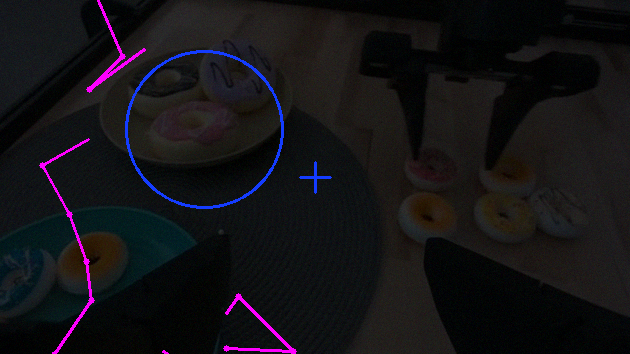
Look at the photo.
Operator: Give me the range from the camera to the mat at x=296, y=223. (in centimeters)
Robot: 31.3 cm
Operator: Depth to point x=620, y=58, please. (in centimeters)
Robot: 53.4 cm
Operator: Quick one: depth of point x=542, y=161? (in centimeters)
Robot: 38.5 cm
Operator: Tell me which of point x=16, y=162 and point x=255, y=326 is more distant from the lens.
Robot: point x=16, y=162
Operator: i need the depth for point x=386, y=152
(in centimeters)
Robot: 38.0 cm
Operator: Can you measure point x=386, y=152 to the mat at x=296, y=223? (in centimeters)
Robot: 12.9 cm
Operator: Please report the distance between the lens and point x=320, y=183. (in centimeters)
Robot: 34.4 cm
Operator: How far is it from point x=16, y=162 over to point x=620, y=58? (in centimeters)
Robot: 76.0 cm
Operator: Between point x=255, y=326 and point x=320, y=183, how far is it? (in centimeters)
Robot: 14.3 cm
